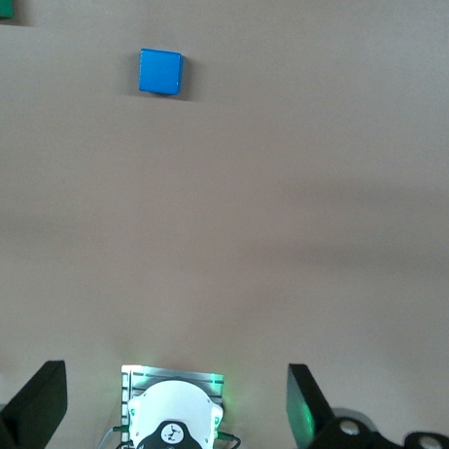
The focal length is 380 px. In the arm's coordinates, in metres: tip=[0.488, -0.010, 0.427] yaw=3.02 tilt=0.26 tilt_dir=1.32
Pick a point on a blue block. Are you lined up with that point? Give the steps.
Blue block: pixel (160, 65)
Going straight down, the gripper lands at: (204, 168)
Error right in the image ≈ -0.052 m
Error up in the image ≈ 0.140 m
Image right, in the arm's axes = (cos(yaw), sin(yaw)) = (cos(3.02), sin(3.02)) = (-0.993, 0.121)
Image up, in the arm's axes = (-sin(yaw), cos(yaw)) = (-0.121, -0.993)
Move = error right × image right + error up × image up = -0.052 × (-0.993, 0.121) + 0.140 × (-0.121, -0.993) = (0.035, -0.145) m
Target = tip + move = (0.488, -0.010) + (0.035, -0.145) = (0.523, -0.155) m
Distance to move = √(0.035² + (-0.145)²) = 0.149 m
Lined up (within 0.02 m)? 0.149 ≥ 0.02, so no
